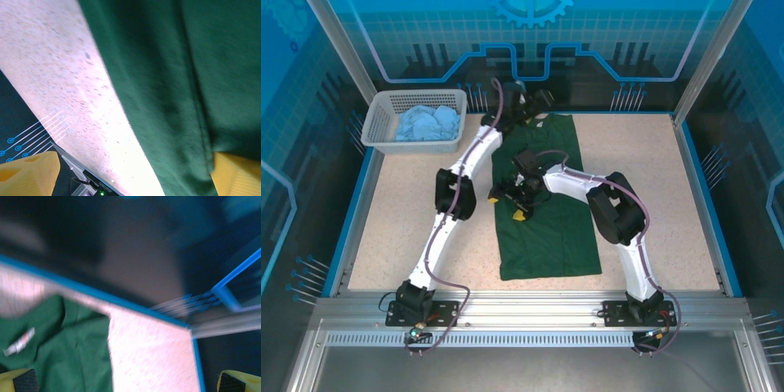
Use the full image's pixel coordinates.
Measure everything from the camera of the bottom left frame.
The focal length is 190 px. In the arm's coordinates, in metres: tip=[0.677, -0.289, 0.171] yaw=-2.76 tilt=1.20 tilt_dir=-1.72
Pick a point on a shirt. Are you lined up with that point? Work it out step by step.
Shirt: at (70, 369)
Where the gripper would land if it went straight down: (8, 388)
Error right in the image ≈ 0.066 m
Error up in the image ≈ 0.026 m
Image right, in the arm's axes = (cos(yaw), sin(yaw)) = (cos(-2.76), sin(-2.76)) = (-0.928, -0.372)
Image up, in the arm's axes = (-sin(yaw), cos(yaw)) = (0.372, -0.928)
Move = error right * image right + error up * image up = 0.066 * (-0.928, -0.372) + 0.026 * (0.372, -0.928) = (-0.052, -0.049) m
Target = tip + move = (0.677, -0.289) + (-0.052, -0.049) = (0.625, -0.338) m
Distance to move = sqrt((-0.052)^2 + (-0.049)^2) = 0.071 m
Lined up (within 0.02 m)? 0.071 >= 0.02, so no
